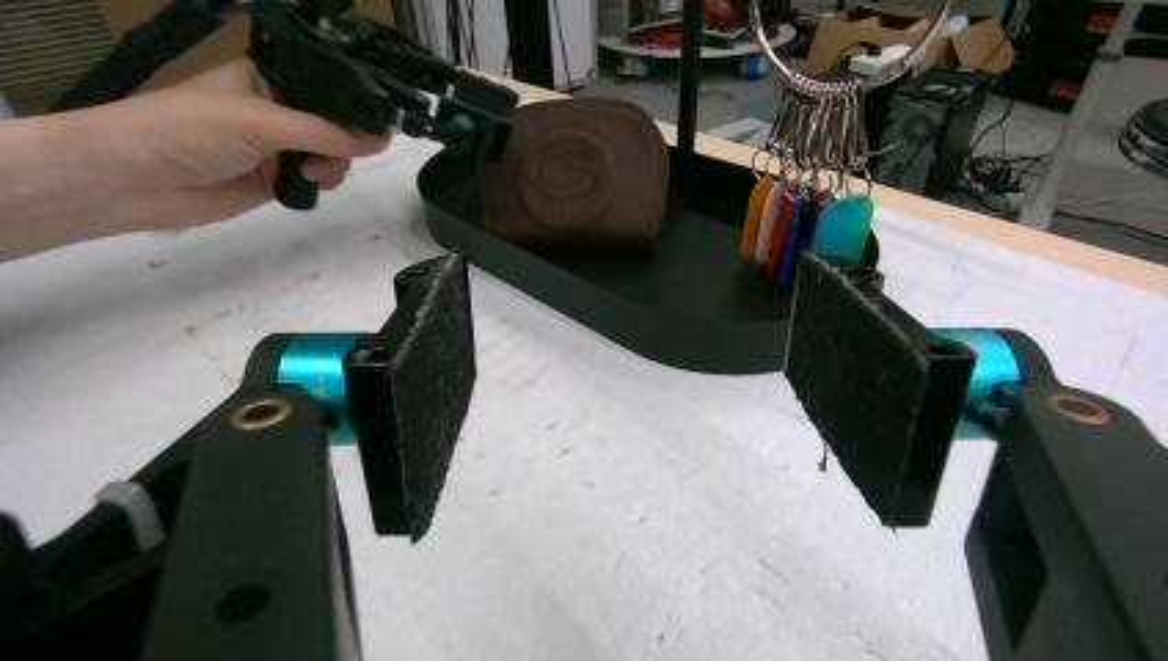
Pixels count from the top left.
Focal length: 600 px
The real-world width of the brown pouch is close to 10.8 cm.
